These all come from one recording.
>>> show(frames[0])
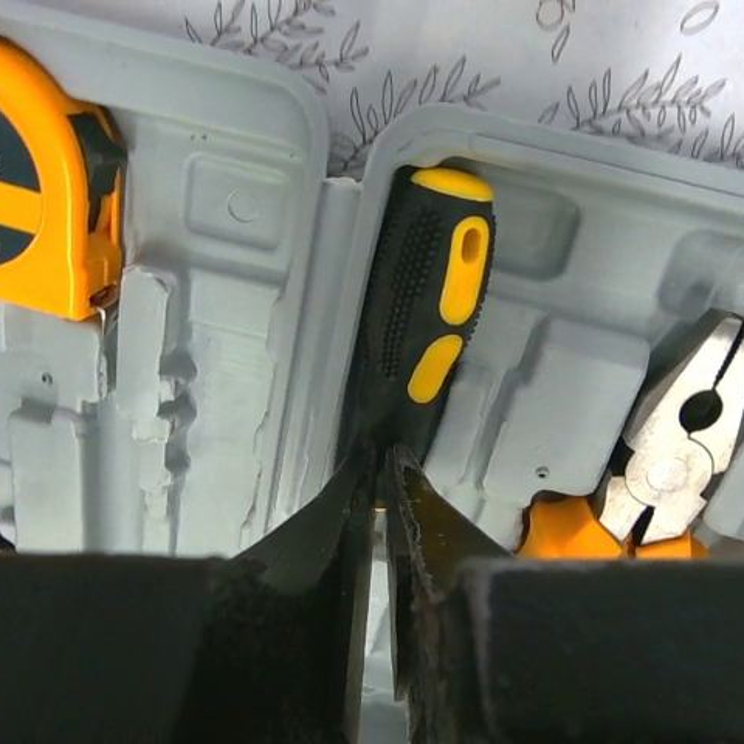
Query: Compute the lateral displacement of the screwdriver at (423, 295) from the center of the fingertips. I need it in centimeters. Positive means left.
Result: -0.9
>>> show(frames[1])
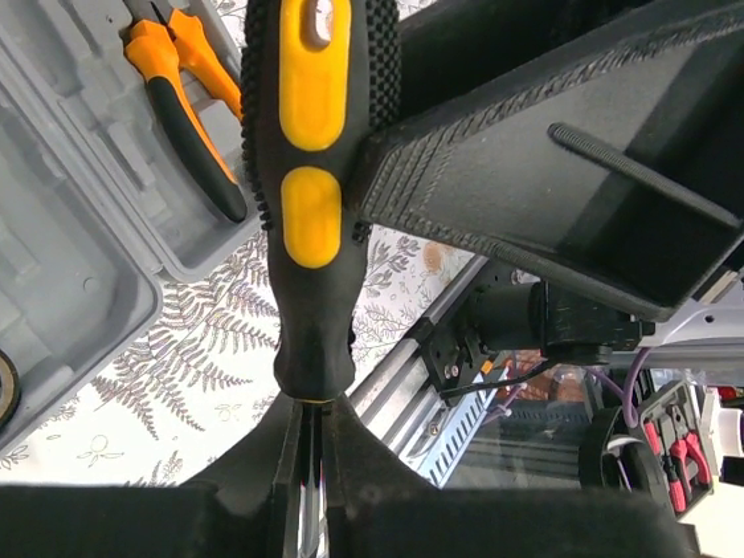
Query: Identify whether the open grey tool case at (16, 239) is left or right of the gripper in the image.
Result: left
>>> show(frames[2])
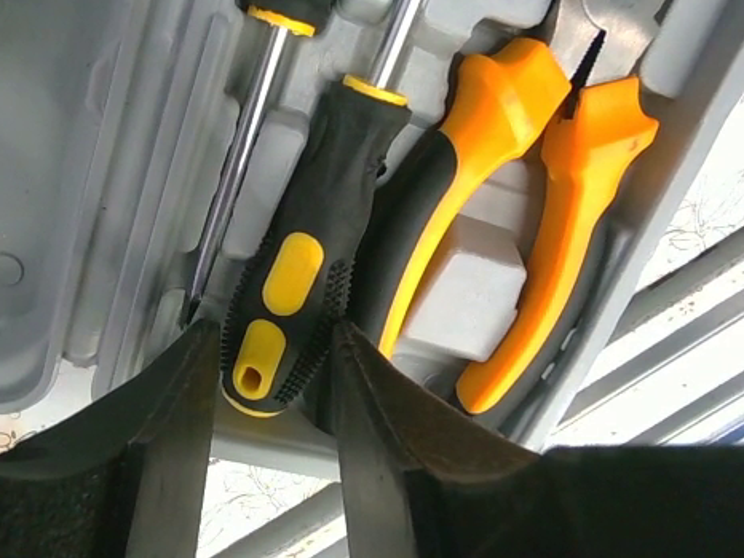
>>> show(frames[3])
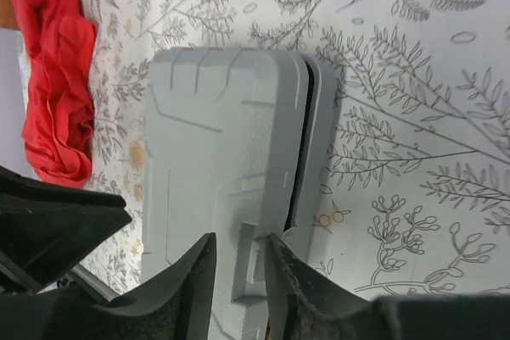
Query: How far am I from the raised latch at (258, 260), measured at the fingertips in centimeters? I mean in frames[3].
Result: 2.2
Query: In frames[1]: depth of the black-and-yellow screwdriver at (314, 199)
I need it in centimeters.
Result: 8.0
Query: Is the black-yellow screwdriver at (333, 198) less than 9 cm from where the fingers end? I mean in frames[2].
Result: Yes.
